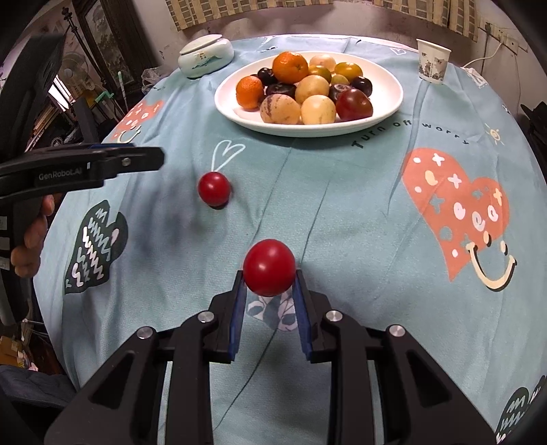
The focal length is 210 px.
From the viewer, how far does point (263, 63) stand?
0.289 meters

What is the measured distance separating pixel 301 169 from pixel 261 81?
0.458ft

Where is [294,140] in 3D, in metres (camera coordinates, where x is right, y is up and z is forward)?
(0.025, 0.088, 0.209)

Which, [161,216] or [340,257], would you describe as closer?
[340,257]

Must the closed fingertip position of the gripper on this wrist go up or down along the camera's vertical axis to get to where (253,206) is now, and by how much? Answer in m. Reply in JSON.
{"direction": "up", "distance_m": 0.052}

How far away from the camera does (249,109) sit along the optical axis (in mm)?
249

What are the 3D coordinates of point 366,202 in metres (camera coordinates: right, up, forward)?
(0.080, 0.018, 0.164)

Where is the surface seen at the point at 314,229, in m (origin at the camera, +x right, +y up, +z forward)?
(0.034, -0.004, 0.163)

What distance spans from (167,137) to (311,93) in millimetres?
217

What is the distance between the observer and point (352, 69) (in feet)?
0.720

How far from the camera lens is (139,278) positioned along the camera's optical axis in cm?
17.4

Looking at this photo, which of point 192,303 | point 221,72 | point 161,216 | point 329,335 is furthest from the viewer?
point 221,72

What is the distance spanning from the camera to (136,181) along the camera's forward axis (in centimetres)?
24.0

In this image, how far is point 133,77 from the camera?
1.006m

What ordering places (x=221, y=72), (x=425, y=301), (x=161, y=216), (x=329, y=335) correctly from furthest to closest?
(x=221, y=72), (x=161, y=216), (x=425, y=301), (x=329, y=335)

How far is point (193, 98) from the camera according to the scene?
318mm

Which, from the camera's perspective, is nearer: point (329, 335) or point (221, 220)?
point (329, 335)

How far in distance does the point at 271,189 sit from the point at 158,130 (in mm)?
247

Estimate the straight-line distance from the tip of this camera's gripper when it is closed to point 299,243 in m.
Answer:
0.044

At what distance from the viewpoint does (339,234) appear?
0.158 m

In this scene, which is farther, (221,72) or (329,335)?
(221,72)

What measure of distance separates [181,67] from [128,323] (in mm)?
517

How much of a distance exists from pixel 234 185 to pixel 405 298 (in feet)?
0.587

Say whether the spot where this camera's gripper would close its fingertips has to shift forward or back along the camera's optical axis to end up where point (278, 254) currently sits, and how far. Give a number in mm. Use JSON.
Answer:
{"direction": "back", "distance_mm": 20}

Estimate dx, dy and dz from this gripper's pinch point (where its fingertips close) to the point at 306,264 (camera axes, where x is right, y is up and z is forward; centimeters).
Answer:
(2.5, 0.6, 2.5)

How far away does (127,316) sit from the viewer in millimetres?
157

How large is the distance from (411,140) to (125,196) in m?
0.361
